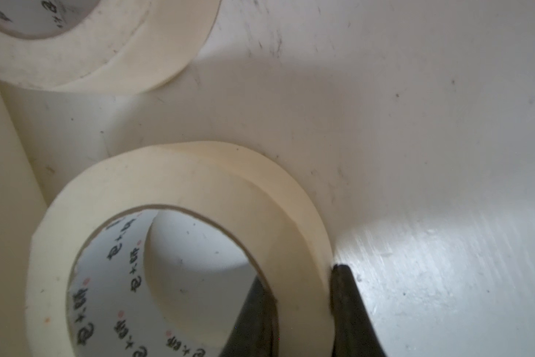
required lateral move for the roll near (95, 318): left
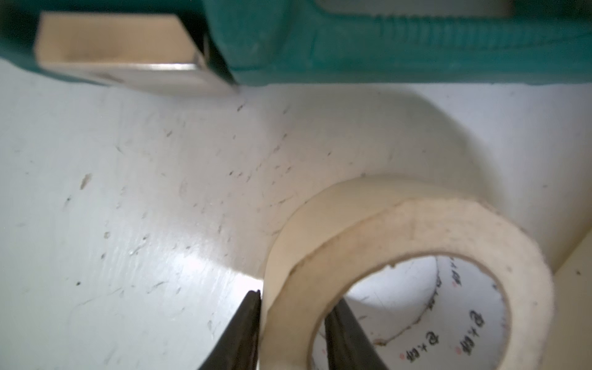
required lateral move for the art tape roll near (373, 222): right
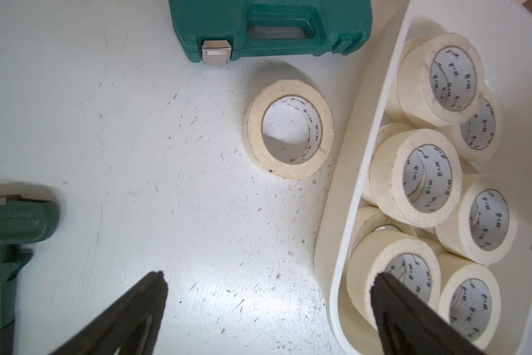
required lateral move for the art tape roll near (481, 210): right
